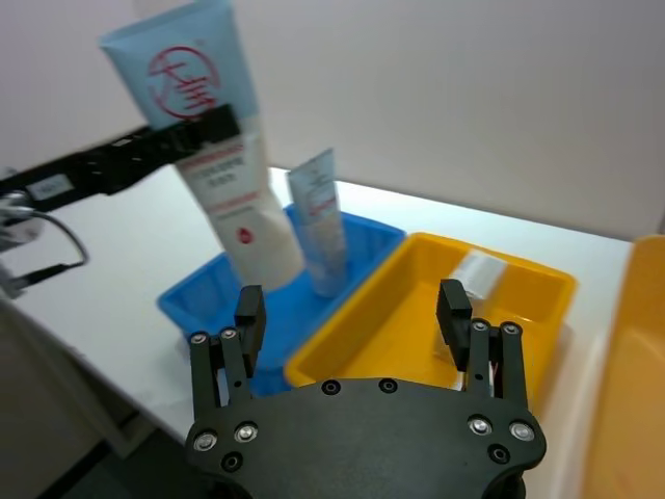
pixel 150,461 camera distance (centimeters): 104.0
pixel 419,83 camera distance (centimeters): 55.9
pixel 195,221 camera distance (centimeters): 71.7
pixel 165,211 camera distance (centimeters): 74.7
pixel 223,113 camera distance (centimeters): 22.2
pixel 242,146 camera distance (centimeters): 24.0
